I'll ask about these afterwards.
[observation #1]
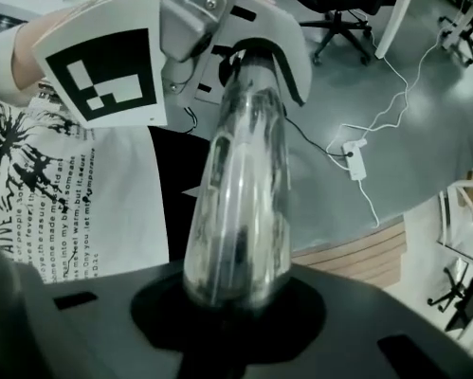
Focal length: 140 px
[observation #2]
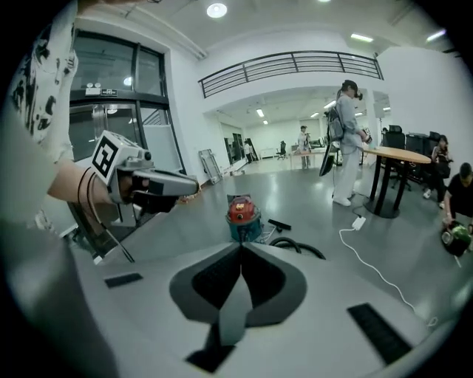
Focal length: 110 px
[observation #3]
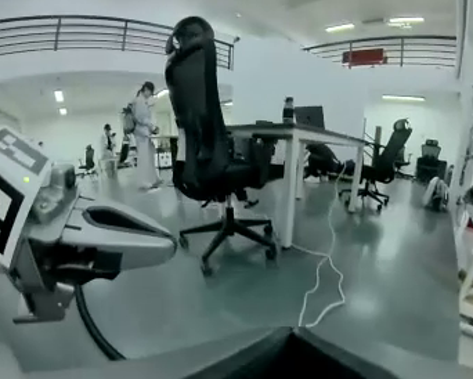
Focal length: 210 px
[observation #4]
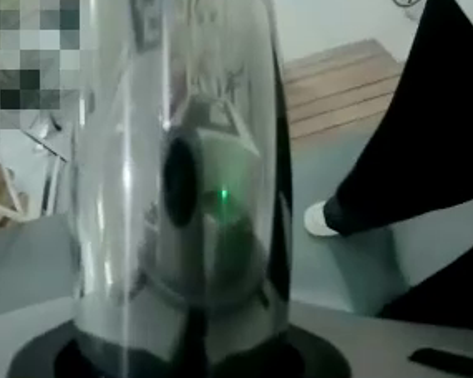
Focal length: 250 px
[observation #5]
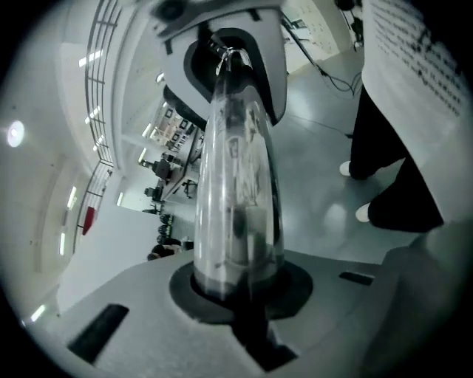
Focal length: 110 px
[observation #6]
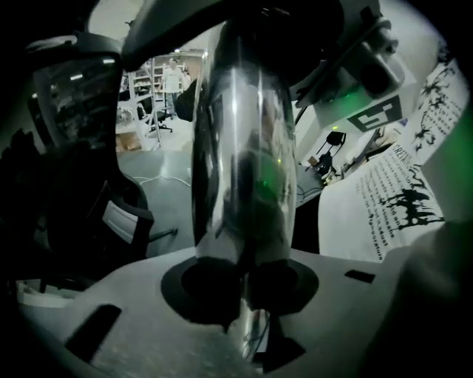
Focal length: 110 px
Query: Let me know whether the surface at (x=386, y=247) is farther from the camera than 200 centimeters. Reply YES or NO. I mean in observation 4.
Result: NO.
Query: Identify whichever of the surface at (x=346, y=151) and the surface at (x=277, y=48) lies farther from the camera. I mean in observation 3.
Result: surface at (x=277, y=48)
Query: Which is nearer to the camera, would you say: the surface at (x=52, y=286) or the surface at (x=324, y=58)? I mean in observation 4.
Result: surface at (x=52, y=286)
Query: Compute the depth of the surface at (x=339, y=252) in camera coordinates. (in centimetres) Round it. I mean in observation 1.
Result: 87
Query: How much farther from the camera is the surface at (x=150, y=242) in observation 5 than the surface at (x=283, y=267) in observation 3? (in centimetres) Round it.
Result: 168
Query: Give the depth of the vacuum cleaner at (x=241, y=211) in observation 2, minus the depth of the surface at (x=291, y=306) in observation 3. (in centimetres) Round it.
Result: 15
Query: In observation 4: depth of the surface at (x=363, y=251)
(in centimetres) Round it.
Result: 84
